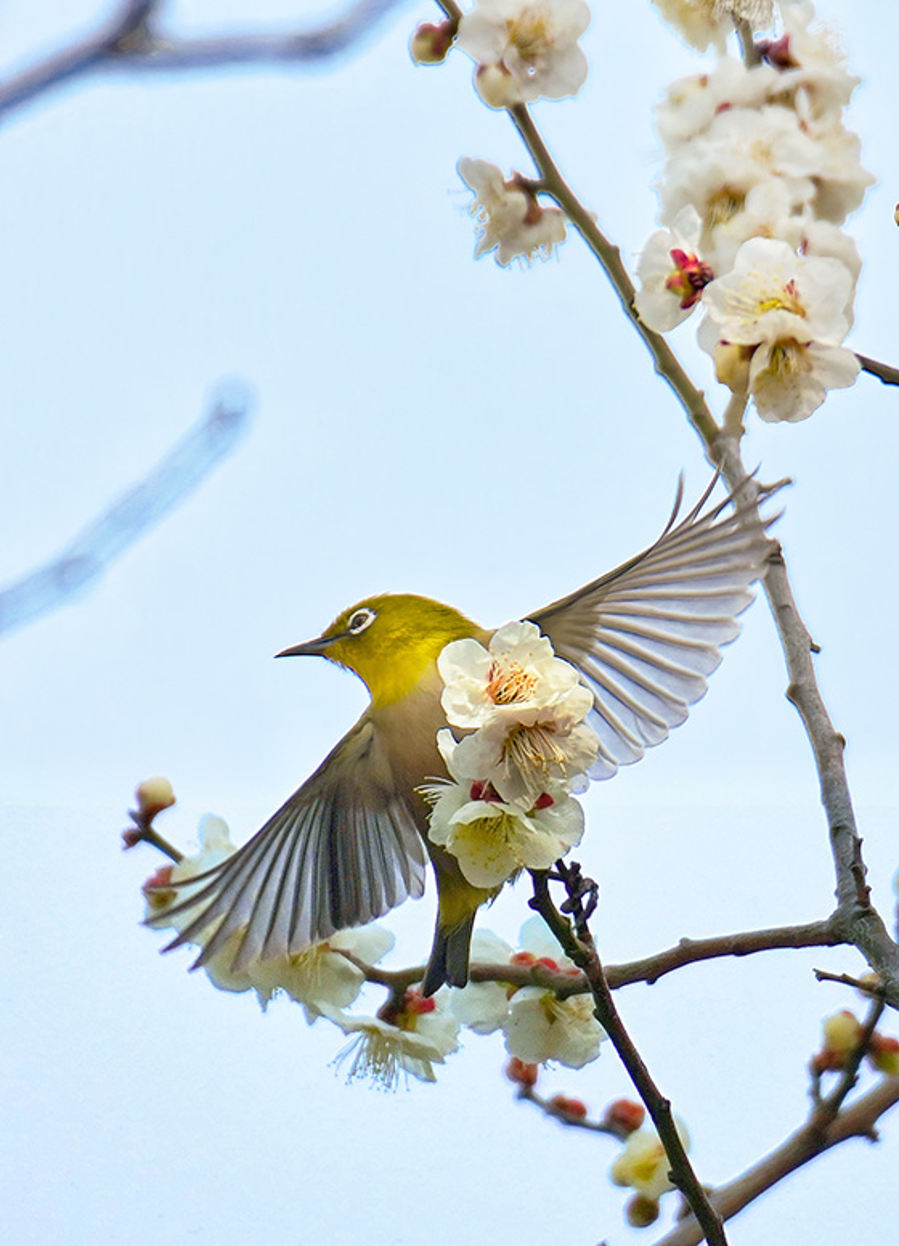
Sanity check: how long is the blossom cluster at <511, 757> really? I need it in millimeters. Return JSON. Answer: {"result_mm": 56}
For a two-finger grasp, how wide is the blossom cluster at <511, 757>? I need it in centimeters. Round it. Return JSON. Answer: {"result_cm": 3}
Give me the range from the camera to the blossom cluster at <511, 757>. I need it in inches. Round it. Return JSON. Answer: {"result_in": 19}
